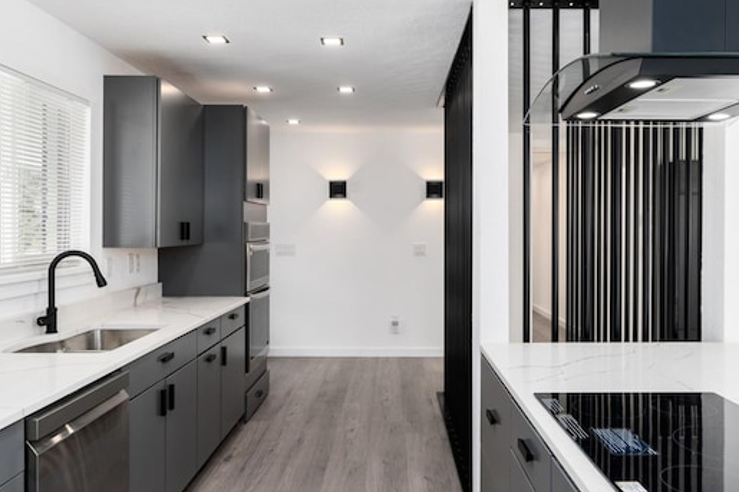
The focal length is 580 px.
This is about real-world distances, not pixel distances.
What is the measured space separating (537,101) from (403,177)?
4570mm

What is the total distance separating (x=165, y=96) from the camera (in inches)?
136

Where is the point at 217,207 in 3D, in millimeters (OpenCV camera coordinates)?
(-1089, -279, 4189)

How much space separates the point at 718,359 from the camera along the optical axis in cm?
215

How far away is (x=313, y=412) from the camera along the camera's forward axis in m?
4.47

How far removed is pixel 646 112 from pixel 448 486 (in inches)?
88.5

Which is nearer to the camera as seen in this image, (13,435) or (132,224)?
(13,435)

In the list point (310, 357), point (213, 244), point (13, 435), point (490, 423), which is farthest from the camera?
point (310, 357)

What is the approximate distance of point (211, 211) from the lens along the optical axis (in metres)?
4.19

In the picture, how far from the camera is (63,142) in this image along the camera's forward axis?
3.09m

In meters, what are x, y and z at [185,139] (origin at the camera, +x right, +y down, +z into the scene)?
(-1.20, -0.69, 3.81)

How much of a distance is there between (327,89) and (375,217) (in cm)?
206

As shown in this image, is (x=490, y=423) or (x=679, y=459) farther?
(x=490, y=423)

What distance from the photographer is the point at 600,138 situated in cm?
260

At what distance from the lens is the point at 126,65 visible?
12.4 feet

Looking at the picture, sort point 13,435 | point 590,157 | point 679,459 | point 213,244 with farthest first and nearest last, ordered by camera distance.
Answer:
point 213,244 → point 590,157 → point 13,435 → point 679,459

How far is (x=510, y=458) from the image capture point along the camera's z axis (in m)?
1.81

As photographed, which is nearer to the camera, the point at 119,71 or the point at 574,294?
the point at 574,294

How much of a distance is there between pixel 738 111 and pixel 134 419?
7.99ft

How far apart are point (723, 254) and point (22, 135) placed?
3222mm

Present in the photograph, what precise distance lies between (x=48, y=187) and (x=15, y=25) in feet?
2.50

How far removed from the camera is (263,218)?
484cm

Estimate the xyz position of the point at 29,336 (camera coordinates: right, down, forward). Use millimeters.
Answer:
(-1581, 420, 2743)
